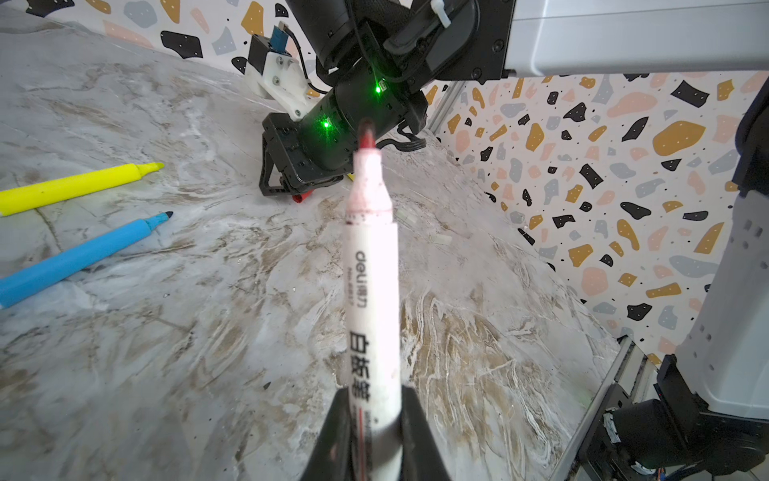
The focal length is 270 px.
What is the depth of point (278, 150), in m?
0.254
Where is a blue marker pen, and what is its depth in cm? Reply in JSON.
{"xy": [86, 253], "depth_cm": 20.1}
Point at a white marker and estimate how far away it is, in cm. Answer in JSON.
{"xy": [369, 251], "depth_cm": 6.2}
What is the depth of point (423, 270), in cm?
39.6
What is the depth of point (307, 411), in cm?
21.6
